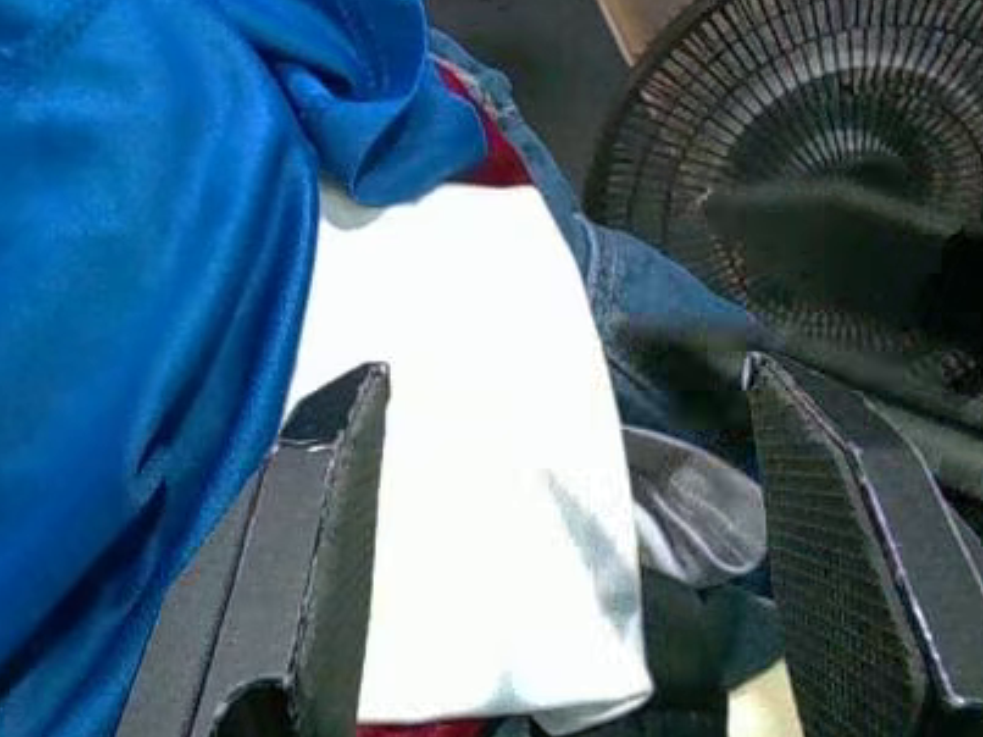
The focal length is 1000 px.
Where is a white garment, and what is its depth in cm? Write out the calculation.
Location: (469, 442)
Opposite edges: (405, 206), (521, 713)
Span in pixels = √((521 − 405)² + (713 − 206)²) = 520 px
Actual span ≈ 11.0 cm
Depth = focal length × actual span / span in pixels = 1000 × 11.0 / 520 = 21.2 cm
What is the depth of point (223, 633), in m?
0.073
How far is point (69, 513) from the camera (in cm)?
14.8
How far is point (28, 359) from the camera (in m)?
0.155
